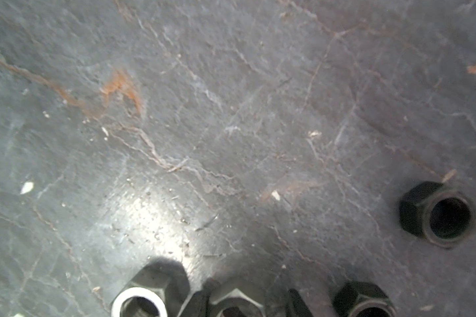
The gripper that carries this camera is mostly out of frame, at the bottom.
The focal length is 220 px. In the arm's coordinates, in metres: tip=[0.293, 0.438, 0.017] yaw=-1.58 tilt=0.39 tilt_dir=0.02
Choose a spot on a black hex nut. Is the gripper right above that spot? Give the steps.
Black hex nut: at (361, 303)
Going straight down, the gripper lands at: (248, 309)
Offset right in the image ≈ 0.043 m
Offset up in the image ≈ 0.008 m
Image right, in the arm's axes = (cos(yaw), sin(yaw)) = (cos(-1.58), sin(-1.58)) = (-0.009, -1.000)
Image up, in the arm's axes = (-sin(yaw), cos(yaw)) = (1.000, -0.009)
Move = offset right × image right + offset up × image up = 0.043 × (-0.009, -1.000) + 0.008 × (1.000, -0.009) = (0.008, -0.043) m
New position = tip + move = (0.293, 0.438) + (0.008, -0.043) = (0.301, 0.395) m
Length of the move = √(0.008² + (-0.043)²) = 0.044 m
Lined up (within 0.02 m)? 0.044 ≥ 0.02, so no
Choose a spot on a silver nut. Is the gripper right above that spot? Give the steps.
Silver nut: at (147, 291)
Going straight down, the gripper lands at: (248, 309)
Offset right in the image ≈ -0.039 m
Offset up in the image ≈ 0.012 m
Image right, in the arm's axes = (cos(yaw), sin(yaw)) = (cos(-1.58), sin(-1.58)) = (-0.009, -1.000)
Image up, in the arm's axes = (-sin(yaw), cos(yaw)) = (1.000, -0.009)
Move = offset right × image right + offset up × image up = -0.039 × (-0.009, -1.000) + 0.012 × (1.000, -0.009) = (0.012, 0.039) m
New position = tip + move = (0.293, 0.438) + (0.012, 0.039) = (0.305, 0.477) m
Length of the move = √(0.012² + 0.039²) = 0.041 m
Lined up (within 0.02 m)? 0.041 ≥ 0.02, so no
